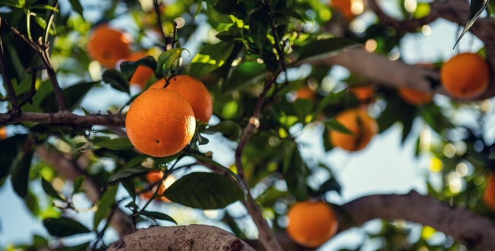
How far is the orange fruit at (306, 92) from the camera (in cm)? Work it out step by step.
Edges: (296, 92), (314, 92)
Actual size ≈ 3.7 cm
Size in pixels = 314 − 296 = 18 px
Focal length ≈ 1050 px
Depth = focal length × actual size ÷ size in pixels = 1050 × 3.7 ÷ 18 = 215.8 cm
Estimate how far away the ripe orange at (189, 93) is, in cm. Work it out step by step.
Edges: (154, 82), (210, 119)
Actual size ≈ 9.0 cm
Size in pixels = √((210 − 154)² + (119 − 82)²) = 67 px
Depth = focal length × actual size ÷ size in pixels = 1050 × 9.0 ÷ 67 = 141.0 cm
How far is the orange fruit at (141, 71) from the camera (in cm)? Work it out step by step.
Edges: (137, 51), (142, 88)
Actual size ≈ 5.9 cm
Size in pixels = √((142 − 137)² + (88 − 51)²) = 37 px
Depth = focal length × actual size ÷ size in pixels = 1050 × 5.9 ÷ 37 = 167.4 cm
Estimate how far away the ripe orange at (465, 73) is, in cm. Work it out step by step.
Edges: (440, 75), (489, 75)
Actual size ≈ 8.1 cm
Size in pixels = 489 − 440 = 49 px
Depth = focal length × actual size ÷ size in pixels = 1050 × 8.1 ÷ 49 = 173.6 cm
